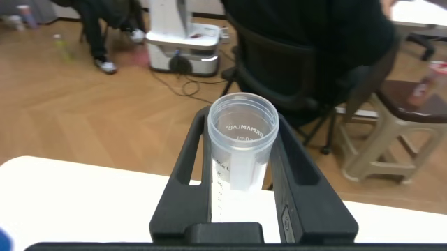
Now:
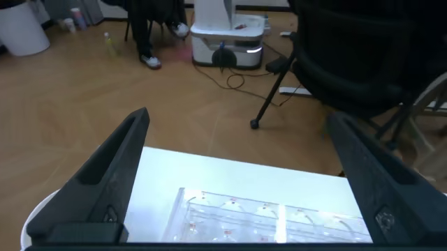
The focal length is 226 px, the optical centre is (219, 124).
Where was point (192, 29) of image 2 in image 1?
[147, 36]
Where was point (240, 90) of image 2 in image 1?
[194, 97]
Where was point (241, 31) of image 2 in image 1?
[196, 40]
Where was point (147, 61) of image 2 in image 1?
[102, 65]
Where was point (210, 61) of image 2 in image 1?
[166, 68]
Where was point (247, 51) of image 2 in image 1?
[202, 59]
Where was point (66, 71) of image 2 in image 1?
[10, 73]
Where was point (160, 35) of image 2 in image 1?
[119, 38]
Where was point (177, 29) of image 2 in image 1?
[132, 35]
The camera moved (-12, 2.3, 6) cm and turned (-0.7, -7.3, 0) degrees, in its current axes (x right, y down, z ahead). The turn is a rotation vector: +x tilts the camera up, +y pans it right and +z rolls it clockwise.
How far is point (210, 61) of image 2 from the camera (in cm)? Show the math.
In image 1: (166, 68)
Lens distortion: small
Corrected for the turn = (166, 68) rotated by (0.7, 7.3, 0) degrees = (196, 66)
Shift in x = 196 - 210 = -14 px
Pixels from centre = 196 - 219 = -23 px
Depth = (focal length · move right - pixels from centre · move ahead) / shift = (226 · (-12) - (-23) · 6) / (-14) = (-2712 - (-138)) / (-14) = -2574 / (-14) = 183.9 cm
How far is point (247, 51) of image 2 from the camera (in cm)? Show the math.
In image 1: (202, 59)
Lens distortion: small
Corrected for the turn = (202, 59) rotated by (0.7, 7.3, 0) degrees = (231, 56)
Shift in x = 231 - 247 = -16 px
Pixels from centre = 231 - 219 = 12 px
Depth = (focal length · move right - pixels from centre · move ahead) / shift = (226 · (-12) - 12 · 6) / (-16) = (-2712 - 72) / (-16) = -2784 / (-16) = 174.0 cm
